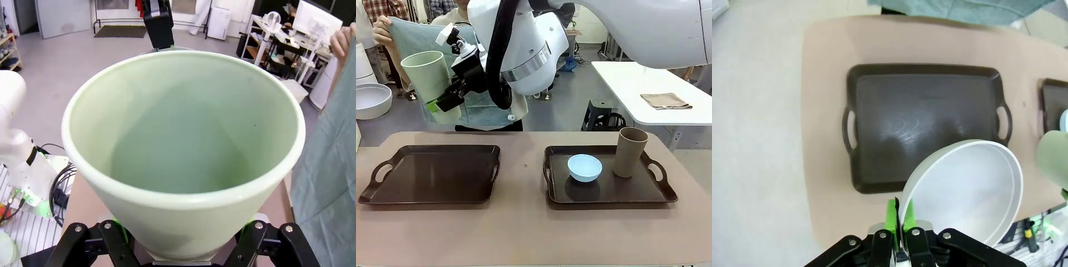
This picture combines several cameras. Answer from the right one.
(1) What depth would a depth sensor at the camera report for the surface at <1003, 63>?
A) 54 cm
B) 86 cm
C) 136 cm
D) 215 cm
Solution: A)
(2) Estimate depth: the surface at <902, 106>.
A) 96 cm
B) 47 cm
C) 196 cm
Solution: B)
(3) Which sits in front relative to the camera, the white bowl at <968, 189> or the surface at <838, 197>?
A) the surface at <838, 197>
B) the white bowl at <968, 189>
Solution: B)
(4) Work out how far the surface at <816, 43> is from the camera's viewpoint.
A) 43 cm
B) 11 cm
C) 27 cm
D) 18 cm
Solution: A)
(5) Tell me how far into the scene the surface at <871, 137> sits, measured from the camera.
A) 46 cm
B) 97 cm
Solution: A)
